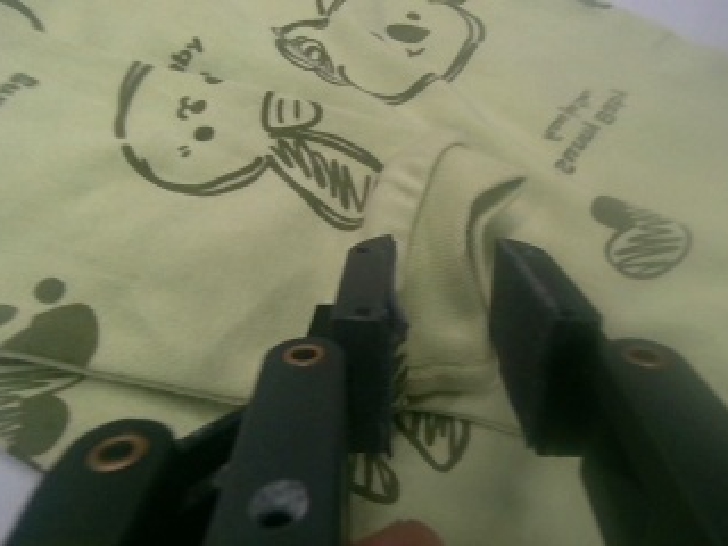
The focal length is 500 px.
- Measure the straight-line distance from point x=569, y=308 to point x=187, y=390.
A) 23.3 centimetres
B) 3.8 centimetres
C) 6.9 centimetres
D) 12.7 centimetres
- C
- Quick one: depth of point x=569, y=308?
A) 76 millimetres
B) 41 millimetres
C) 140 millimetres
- A
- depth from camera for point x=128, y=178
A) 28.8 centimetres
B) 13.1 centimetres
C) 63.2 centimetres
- B
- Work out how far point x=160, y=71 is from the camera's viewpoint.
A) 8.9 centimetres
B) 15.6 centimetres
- B
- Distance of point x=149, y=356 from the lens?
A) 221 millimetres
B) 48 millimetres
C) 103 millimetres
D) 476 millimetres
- C
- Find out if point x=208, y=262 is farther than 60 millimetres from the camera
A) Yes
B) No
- A
